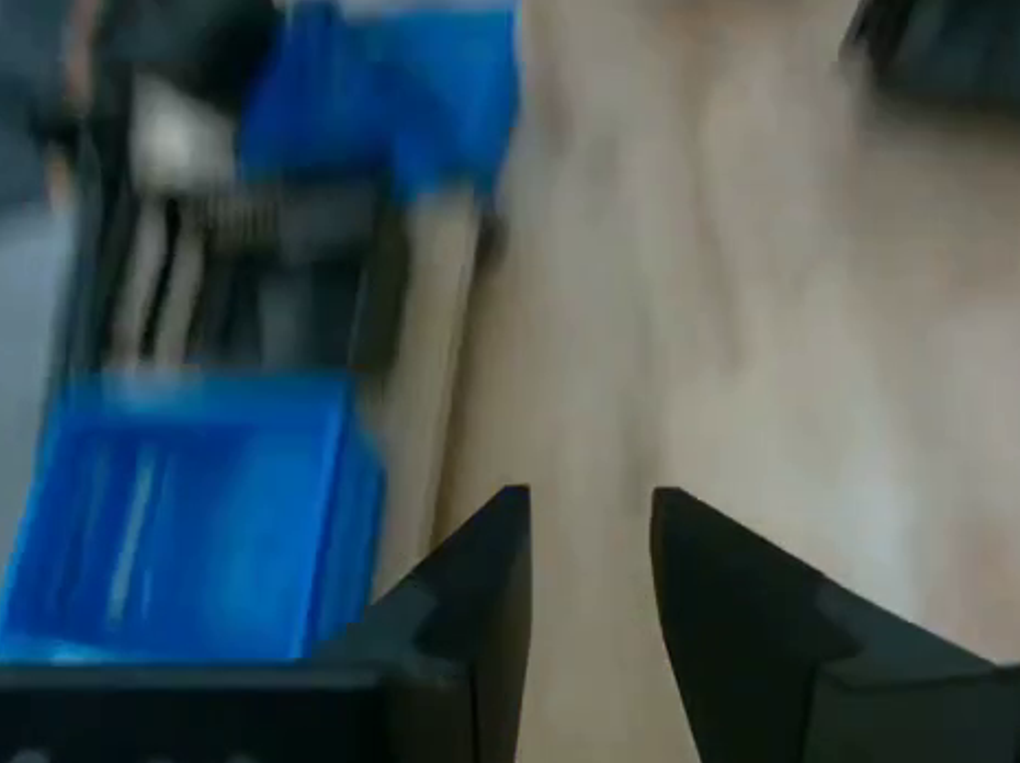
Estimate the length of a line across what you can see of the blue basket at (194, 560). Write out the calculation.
Physical size ~ 16.2 cm
Edges: (25, 518), (378, 518)
Size in pixels = 378 - 25 = 353 px
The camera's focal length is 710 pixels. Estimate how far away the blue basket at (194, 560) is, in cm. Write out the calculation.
Distance = focal length * physical size / size in pixels = 710 * 16.2 / 353 = 32.6 cm
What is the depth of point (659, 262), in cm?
36.6
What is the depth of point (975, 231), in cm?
32.1
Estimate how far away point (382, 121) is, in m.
0.409
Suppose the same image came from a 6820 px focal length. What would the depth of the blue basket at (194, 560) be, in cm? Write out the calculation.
Distance = focal length * physical size / size in pixels = 6820 * 16.2 / 353 = 313.0 cm
